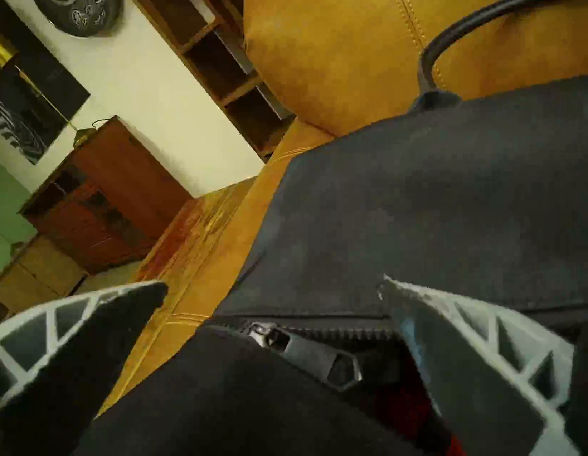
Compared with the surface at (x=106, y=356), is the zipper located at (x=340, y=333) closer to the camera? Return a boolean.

false

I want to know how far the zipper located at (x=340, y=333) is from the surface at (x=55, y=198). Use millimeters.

Around 3359mm.

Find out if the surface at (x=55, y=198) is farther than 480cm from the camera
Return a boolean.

false

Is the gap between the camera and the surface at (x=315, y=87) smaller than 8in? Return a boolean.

false

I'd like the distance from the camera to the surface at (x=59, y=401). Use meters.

0.066m or so.

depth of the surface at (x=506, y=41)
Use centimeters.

Looks like 30.4cm.

